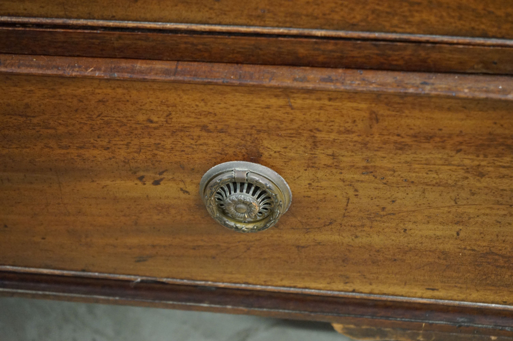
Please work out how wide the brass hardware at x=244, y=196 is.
Around 64 millimetres, I'd say.
